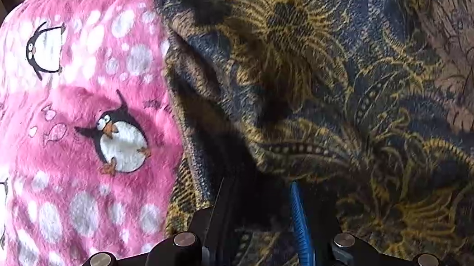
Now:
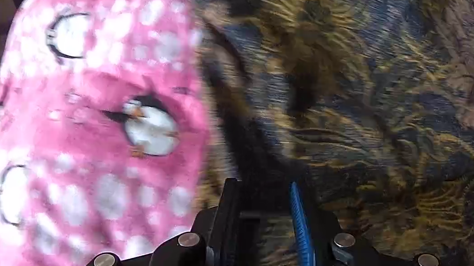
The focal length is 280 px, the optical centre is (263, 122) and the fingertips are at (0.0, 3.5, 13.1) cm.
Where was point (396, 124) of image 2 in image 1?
[380, 131]
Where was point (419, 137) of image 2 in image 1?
[406, 144]
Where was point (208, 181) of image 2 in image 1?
[179, 197]
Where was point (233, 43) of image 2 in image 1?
[201, 53]
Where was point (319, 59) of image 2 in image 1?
[294, 66]
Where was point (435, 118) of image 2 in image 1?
[422, 123]
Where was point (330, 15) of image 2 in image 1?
[307, 18]
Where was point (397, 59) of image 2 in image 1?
[380, 61]
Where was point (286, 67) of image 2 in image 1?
[255, 77]
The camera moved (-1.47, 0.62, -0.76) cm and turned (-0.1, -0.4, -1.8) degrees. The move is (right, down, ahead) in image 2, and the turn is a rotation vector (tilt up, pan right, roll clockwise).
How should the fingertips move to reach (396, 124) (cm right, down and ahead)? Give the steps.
Same point in image 1: (380, 131)
Lens distortion: too large to triangulate
Depth by eye: about 15.3 cm
Right of the camera: about 8.0 cm
Down from the camera: about 0.1 cm
Offset = (right, down, depth) - fingertips = (8.0, 0.1, 15.3) - (0.0, 3.5, 13.1) = (8.0, -3.4, 2.2) cm
Would the fingertips close on that exact spot? no
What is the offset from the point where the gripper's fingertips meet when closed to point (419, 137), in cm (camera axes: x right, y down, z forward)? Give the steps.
Same point in image 1: (406, 144)
Lens distortion: too large to triangulate
Depth by eye: about 14.9 cm
Right of the camera: about 9.4 cm
Down from the camera: about 0.9 cm
Offset = (right, down, depth) - fingertips = (9.4, 0.9, 14.9) - (0.0, 3.5, 13.1) = (9.4, -2.6, 1.8) cm
Would the fingertips close on that exact spot? no
